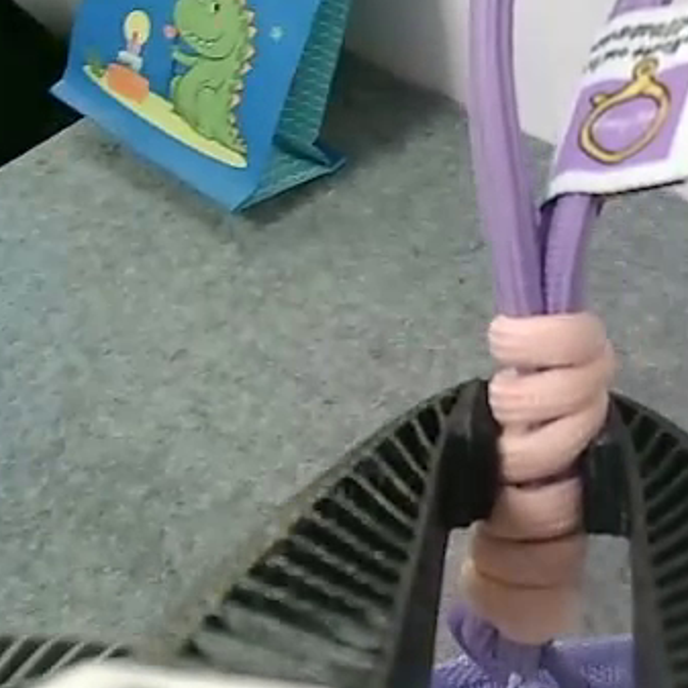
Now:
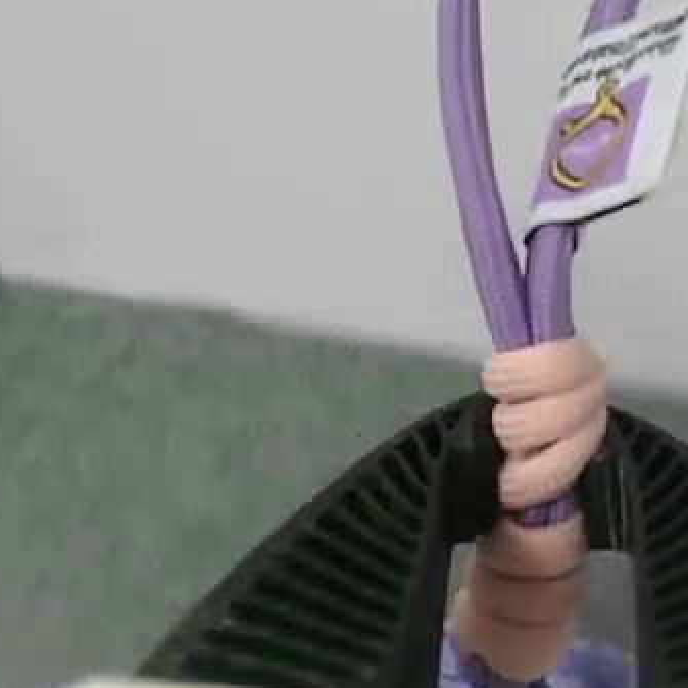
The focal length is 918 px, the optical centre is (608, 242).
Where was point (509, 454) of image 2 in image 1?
moved
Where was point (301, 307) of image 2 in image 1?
out of view
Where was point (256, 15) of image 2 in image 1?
out of view
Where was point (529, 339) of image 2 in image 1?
moved
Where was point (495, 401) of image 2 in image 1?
on the gripper
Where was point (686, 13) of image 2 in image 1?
moved
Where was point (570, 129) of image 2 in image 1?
moved
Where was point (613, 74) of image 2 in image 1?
moved
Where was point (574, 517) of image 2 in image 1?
on the gripper
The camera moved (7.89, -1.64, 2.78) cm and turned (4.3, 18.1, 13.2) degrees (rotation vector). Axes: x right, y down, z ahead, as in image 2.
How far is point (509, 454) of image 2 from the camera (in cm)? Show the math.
Same point in image 1: it moved, so can't triangulate
Depth ≈ 11.9 cm
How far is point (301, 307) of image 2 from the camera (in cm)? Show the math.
Same point in image 1: out of view, so can't triangulate
Depth ≈ 51.1 cm
